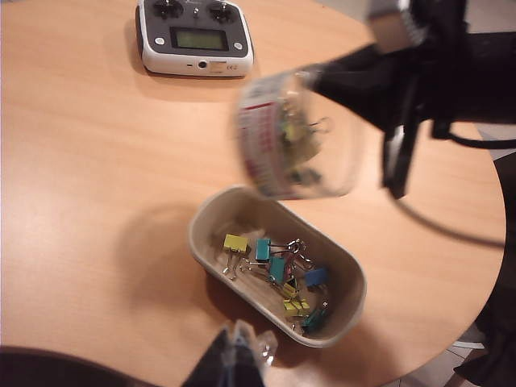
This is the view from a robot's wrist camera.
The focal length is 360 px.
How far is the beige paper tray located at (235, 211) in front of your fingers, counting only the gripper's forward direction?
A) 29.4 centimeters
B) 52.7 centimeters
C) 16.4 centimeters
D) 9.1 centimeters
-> A) 29.4 centimeters
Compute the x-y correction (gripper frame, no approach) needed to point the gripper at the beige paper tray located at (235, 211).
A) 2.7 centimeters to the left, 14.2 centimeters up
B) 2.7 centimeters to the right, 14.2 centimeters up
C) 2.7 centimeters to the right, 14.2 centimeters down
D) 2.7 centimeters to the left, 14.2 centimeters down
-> D) 2.7 centimeters to the left, 14.2 centimeters down
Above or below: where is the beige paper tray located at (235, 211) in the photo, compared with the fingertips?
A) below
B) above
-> B) above
